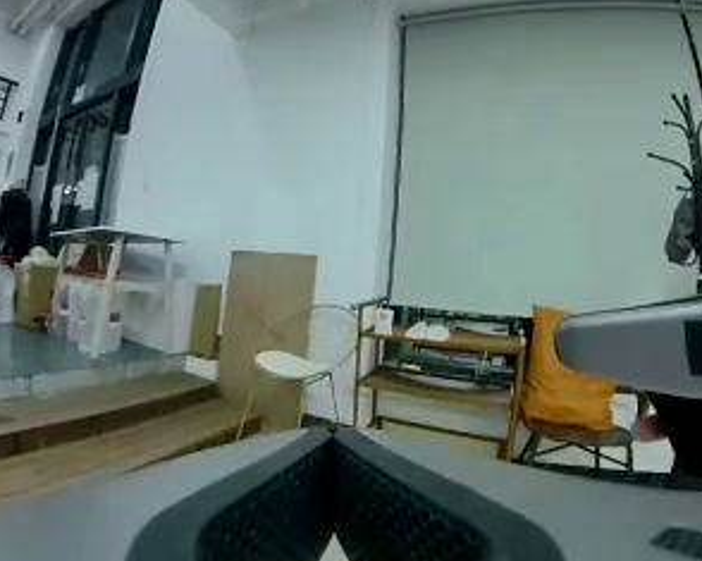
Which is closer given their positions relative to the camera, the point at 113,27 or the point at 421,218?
the point at 421,218

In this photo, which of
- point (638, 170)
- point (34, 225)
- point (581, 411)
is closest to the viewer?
point (581, 411)

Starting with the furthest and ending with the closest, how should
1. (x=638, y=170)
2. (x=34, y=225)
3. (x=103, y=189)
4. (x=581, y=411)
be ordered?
(x=34, y=225)
(x=103, y=189)
(x=638, y=170)
(x=581, y=411)

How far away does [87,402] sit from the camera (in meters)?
1.433

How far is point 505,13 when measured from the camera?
1833mm

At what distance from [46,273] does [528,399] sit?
325.9 centimetres

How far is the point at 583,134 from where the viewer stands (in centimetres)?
168.4

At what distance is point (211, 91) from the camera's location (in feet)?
7.989

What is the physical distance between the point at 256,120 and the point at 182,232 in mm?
983

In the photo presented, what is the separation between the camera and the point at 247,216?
225.1 cm

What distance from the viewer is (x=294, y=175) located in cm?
212.2

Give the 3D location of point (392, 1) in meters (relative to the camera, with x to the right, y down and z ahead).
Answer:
(0.295, -1.812, 1.955)

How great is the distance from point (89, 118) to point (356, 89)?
3944 mm

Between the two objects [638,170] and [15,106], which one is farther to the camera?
[15,106]

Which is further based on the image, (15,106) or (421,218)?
(15,106)

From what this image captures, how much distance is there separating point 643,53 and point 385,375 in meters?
2.321

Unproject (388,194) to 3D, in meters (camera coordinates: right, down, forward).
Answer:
(0.212, -0.487, 1.998)

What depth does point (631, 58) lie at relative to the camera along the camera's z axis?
155.7 centimetres

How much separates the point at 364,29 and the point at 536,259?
1.723 meters

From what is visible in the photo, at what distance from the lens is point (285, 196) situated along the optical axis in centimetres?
214.3

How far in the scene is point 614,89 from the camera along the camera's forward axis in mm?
1605

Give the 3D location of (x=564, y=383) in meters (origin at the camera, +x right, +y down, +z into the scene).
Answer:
(0.871, 0.427, 1.347)

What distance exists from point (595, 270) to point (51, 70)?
25.407 ft
